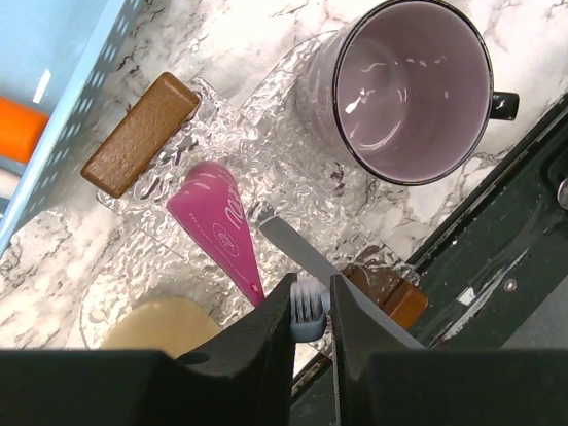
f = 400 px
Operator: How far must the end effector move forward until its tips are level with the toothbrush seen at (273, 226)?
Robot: 0.062 m
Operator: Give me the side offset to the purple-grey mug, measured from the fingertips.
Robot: 0.051 m right
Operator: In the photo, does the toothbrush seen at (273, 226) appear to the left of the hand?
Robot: yes
